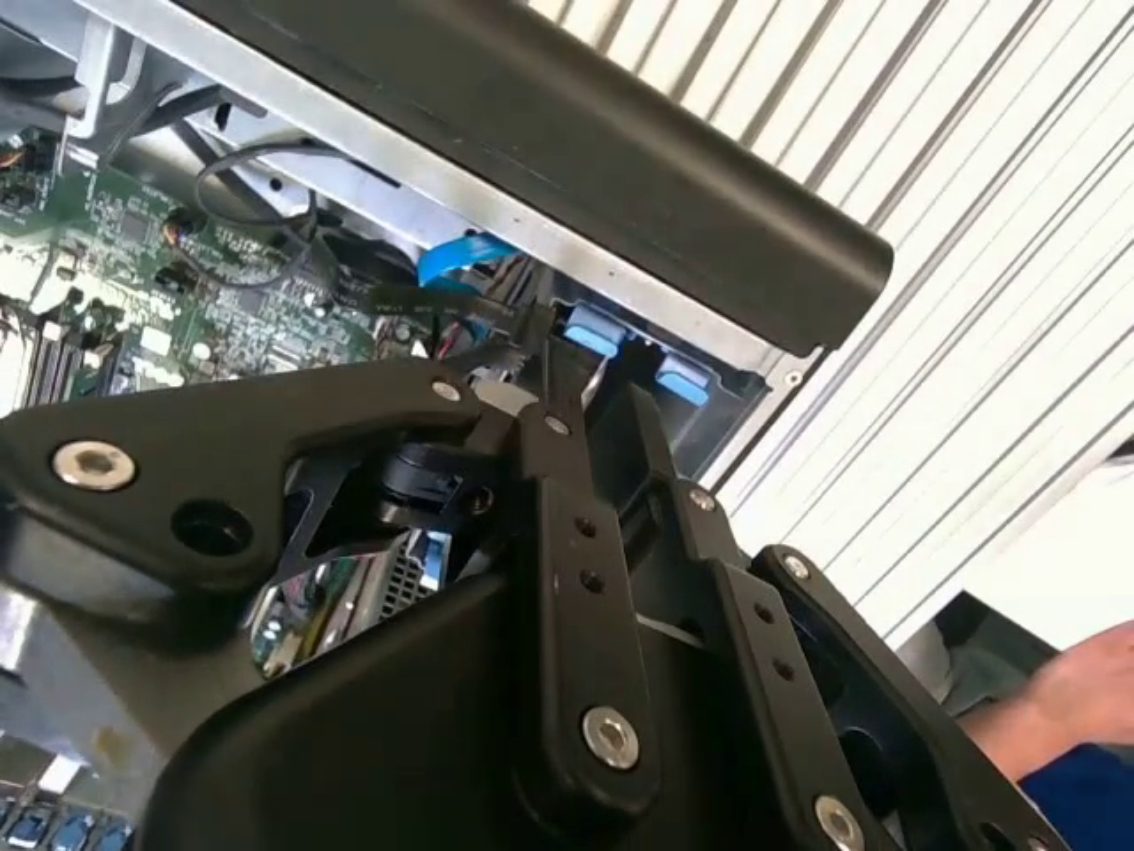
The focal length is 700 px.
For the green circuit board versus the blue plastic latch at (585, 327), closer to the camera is the blue plastic latch.
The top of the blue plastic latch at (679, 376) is 6.2 inches above the table.
